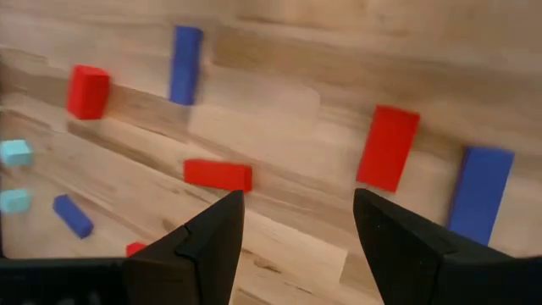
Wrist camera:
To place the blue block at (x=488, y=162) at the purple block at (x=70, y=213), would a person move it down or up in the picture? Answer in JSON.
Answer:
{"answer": "down"}
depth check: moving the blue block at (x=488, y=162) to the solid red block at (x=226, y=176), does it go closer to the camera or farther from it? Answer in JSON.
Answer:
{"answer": "farther"}
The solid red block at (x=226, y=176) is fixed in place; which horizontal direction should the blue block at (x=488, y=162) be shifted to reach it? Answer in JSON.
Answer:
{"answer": "left"}
